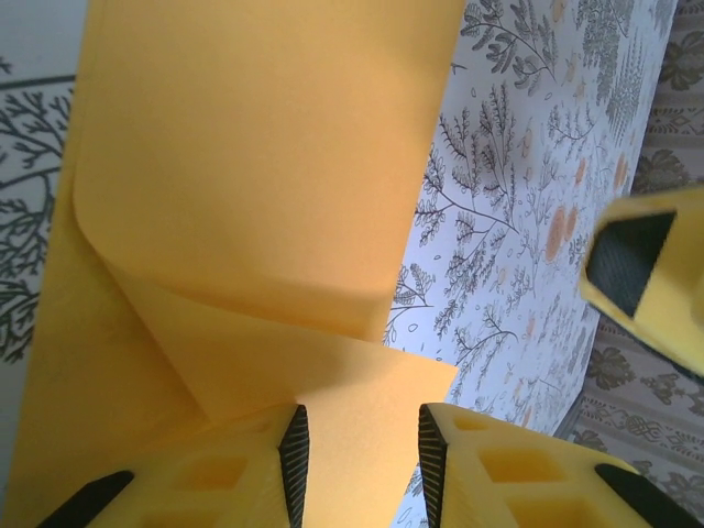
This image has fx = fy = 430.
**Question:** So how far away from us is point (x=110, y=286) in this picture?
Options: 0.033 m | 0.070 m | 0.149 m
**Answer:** 0.070 m

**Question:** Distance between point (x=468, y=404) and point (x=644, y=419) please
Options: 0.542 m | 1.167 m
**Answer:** 0.542 m

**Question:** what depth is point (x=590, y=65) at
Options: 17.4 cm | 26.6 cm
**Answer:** 26.6 cm

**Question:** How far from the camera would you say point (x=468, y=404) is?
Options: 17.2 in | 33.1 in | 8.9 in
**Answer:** 8.9 in

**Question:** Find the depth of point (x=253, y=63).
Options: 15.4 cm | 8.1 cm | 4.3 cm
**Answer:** 8.1 cm

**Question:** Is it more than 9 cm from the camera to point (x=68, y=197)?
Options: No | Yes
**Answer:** No

